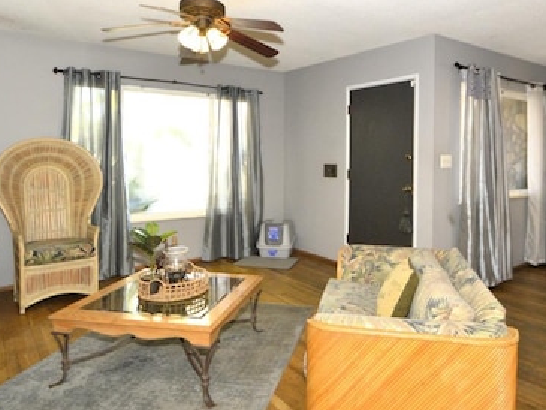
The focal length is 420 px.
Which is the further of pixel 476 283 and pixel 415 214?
pixel 415 214

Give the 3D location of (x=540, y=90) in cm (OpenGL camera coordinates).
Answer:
(323, 138, -475)

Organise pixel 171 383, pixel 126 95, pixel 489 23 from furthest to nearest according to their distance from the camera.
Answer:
pixel 126 95 > pixel 489 23 > pixel 171 383

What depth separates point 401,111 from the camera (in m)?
4.12

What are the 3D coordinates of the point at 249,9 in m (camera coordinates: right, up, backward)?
(-0.18, 1.53, -3.29)

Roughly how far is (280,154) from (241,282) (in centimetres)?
313

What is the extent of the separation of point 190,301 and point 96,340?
1.03 m

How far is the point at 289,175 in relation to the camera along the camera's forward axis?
5.83m

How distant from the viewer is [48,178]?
4.22 m

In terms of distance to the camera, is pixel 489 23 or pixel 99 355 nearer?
pixel 99 355

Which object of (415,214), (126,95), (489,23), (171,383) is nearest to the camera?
(171,383)

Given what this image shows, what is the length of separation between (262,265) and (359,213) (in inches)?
52.2

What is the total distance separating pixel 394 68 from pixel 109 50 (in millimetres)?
3004

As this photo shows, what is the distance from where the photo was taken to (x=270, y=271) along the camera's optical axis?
4.90 meters

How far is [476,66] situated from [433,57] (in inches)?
26.2

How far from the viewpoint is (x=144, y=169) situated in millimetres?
5052

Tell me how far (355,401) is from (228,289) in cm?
131

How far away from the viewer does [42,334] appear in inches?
130

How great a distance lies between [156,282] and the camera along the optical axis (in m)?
2.56

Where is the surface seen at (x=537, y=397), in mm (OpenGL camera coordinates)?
(1447, -1047, -2225)

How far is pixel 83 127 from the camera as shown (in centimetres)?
451

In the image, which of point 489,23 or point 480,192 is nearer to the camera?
point 489,23

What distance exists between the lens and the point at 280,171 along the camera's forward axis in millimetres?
5882
